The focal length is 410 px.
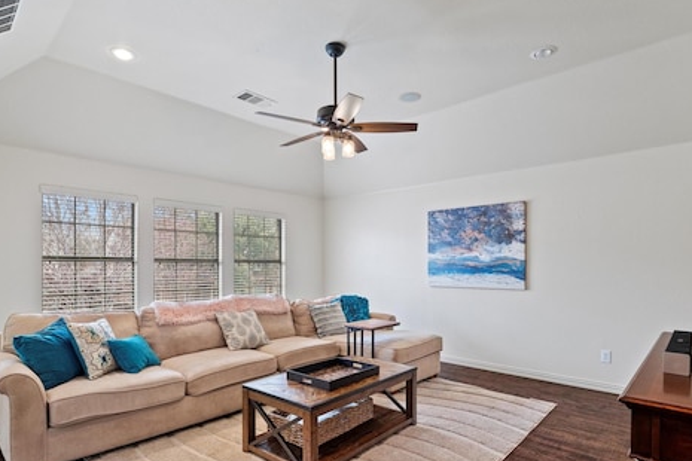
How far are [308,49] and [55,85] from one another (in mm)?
2344

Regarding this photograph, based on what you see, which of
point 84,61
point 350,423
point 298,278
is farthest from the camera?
point 298,278

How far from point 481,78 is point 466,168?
1.53 m

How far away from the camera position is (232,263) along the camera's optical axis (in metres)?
5.67

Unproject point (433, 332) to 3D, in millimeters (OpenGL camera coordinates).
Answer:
(1179, -1378, -5415)

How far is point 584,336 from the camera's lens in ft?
13.9

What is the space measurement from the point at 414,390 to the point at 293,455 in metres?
1.10

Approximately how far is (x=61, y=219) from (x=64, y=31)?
1926mm

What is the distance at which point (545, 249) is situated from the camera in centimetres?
458

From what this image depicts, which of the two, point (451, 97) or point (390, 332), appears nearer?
point (451, 97)

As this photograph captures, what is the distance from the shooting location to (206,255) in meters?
5.42

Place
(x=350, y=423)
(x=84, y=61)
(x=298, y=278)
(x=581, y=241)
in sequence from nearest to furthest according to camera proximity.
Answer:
(x=350, y=423)
(x=84, y=61)
(x=581, y=241)
(x=298, y=278)

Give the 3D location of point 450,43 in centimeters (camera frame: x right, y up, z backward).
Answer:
(77, 137, -316)

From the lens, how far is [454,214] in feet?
17.3

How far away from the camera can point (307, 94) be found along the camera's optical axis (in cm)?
409

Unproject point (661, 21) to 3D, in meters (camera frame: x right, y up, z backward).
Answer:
(2.10, 1.38, -2.84)

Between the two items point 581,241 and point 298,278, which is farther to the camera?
point 298,278

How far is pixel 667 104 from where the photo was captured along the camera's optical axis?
3.54 metres

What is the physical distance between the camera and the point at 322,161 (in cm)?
646

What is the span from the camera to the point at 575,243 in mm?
4386

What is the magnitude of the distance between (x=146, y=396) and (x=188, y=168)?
121 inches

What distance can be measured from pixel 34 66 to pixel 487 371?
5.45 meters
